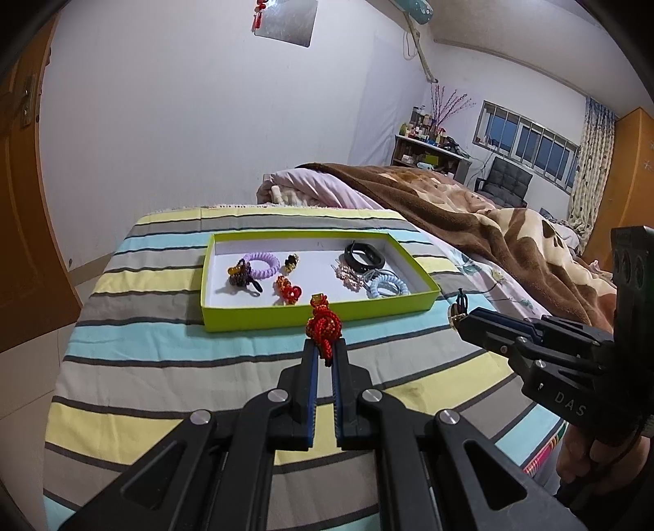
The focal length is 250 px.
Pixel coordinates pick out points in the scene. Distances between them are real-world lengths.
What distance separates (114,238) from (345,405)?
1398mm

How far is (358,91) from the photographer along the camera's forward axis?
1.504m

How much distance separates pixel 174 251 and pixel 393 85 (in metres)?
2.364

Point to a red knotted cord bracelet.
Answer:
(324, 327)

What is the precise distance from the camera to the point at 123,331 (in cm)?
19.9

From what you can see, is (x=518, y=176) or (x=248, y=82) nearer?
(x=248, y=82)

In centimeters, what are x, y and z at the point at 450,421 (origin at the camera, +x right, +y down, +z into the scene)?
(3.7, 4.0, 5.8)

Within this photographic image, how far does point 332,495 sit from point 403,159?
2.634m

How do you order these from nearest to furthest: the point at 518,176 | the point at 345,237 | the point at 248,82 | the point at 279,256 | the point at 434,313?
the point at 434,313 → the point at 279,256 → the point at 345,237 → the point at 248,82 → the point at 518,176

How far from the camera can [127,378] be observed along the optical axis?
0.538 feet

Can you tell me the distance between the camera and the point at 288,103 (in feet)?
4.033

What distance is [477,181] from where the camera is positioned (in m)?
1.874

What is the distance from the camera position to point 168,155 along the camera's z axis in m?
0.945

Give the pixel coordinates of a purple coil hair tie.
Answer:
(262, 264)

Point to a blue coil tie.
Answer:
(386, 286)

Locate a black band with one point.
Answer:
[364, 255]

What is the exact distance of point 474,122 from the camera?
1.870 metres

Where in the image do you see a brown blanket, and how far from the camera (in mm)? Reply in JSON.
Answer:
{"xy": [470, 204], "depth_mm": 1016}

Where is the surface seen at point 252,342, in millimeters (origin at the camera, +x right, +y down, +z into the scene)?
(-67, 59, 231)

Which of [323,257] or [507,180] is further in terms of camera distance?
[507,180]

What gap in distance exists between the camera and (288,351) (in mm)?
231

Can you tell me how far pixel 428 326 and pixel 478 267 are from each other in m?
0.346
